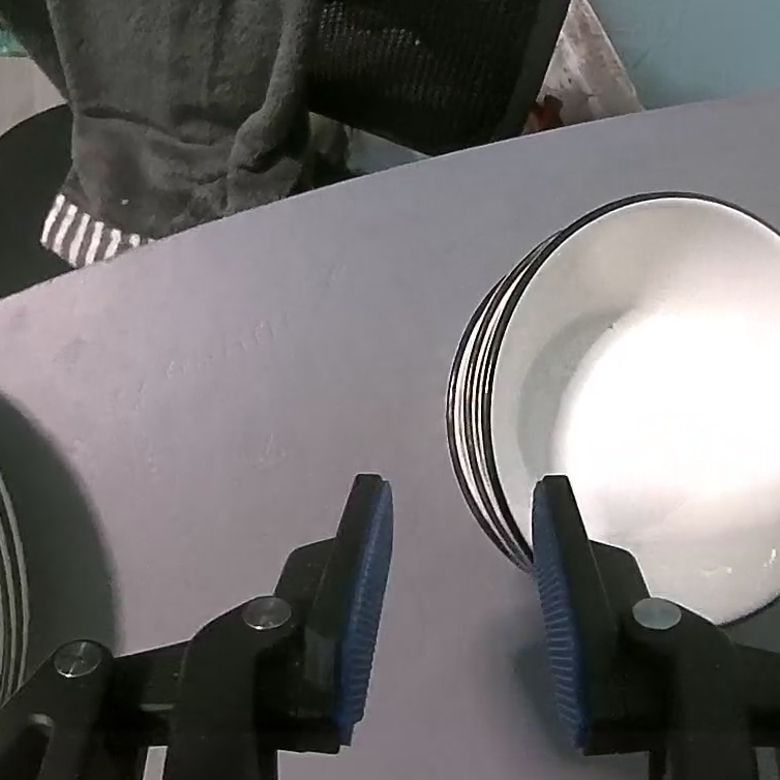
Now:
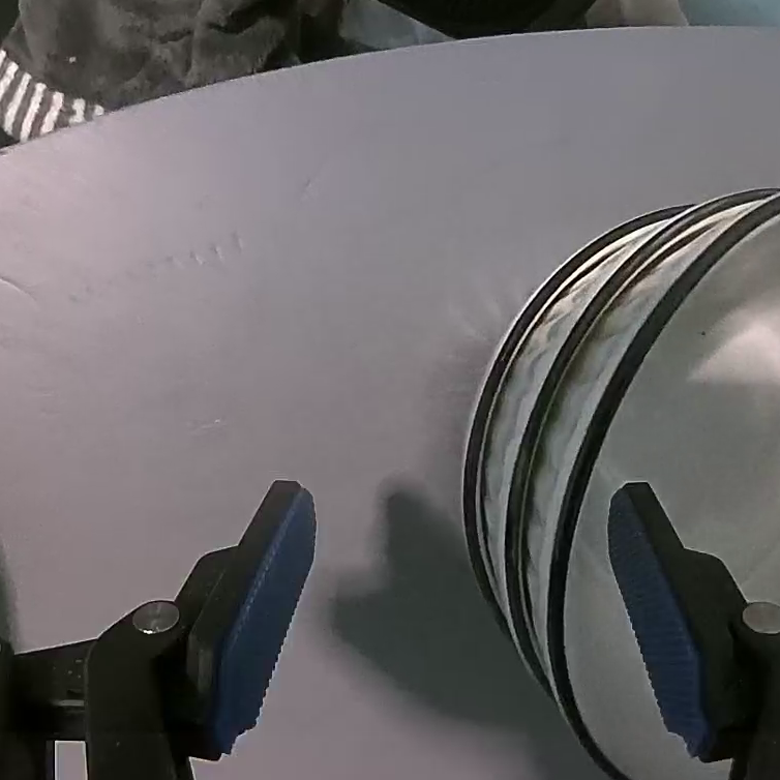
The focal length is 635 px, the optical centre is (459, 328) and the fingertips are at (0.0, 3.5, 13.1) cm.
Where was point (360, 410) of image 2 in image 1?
[395, 437]
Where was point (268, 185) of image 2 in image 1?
[307, 275]
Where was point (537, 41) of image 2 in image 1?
[501, 148]
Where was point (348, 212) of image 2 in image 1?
[366, 289]
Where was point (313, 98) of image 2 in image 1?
[332, 210]
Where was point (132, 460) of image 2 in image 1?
[221, 486]
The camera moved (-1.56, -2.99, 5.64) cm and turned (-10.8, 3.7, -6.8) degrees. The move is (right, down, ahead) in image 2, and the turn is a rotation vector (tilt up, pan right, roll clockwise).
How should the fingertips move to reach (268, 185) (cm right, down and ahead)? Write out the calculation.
In image 1: (307, 275)
Lens distortion: too large to triangulate
Depth ≈ 14.7 cm
Right of the camera ≈ -4.7 cm
Down from the camera ≈ -3.5 cm
From the fingertips = (right, down, depth) - fingertips = (-4.7, -3.5, 14.7) - (0.0, 3.5, 13.1) = (-4.7, -7.0, 1.6) cm
Is that point where the fingertips would close? no
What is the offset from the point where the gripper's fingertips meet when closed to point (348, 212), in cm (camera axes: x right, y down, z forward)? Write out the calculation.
In image 1: (366, 289)
Lens distortion: small
Without the rotation = (366, 289) rotated by (10.8, -3.7, 6.8) degrees = (333, 151)
Shift in y = 151 - 212 = -61 px
Pixels from centre = 151 - 328 = -177 px
Depth = (focal length * move down - pixels from centre * move ahead) / shift = (635 * (-2.99) - (-177) * 5.64) / (-61) = (-1898.65 - (-998.28)) / (-61) = -900.37 / (-61) = 14.8 cm
Right of the camera = (x - centre x) * depth / focal length = (348 - 459) * 14.8 / 635 = -2.6 cm
Down from the camera = (y - centre y) * depth / focal length = (212 - 328) * 14.8 / 635 = -2.7 cm
From the fingertips = (right, down, depth) - fingertips = (-2.6, -2.7, 14.8) - (0.0, 3.5, 13.1) = (-2.6, -6.2, 1.7) cm
Is that point where the fingertips would close? no
